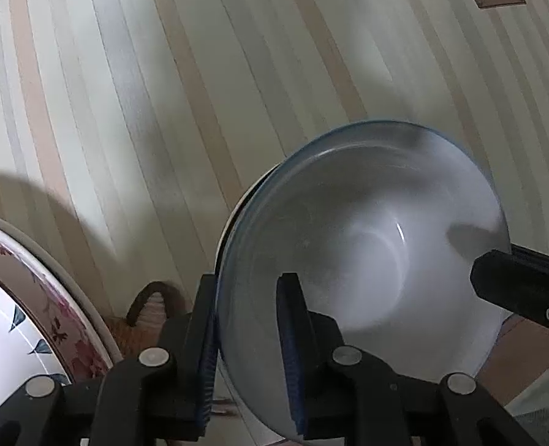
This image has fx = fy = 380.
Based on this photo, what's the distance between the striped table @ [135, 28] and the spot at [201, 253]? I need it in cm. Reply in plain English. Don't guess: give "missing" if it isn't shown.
Estimated: 15.1 centimetres.

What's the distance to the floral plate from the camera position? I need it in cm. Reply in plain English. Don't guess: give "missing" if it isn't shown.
Close to 16.8 centimetres.

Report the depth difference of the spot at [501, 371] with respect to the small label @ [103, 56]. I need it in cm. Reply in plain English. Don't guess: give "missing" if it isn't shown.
missing

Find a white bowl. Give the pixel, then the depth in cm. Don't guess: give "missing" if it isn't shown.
[374, 260], 14.5 centimetres

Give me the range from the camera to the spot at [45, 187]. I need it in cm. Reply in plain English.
Its depth is about 20.7 centimetres.

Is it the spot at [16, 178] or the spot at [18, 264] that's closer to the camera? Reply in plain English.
The spot at [18, 264] is nearer.

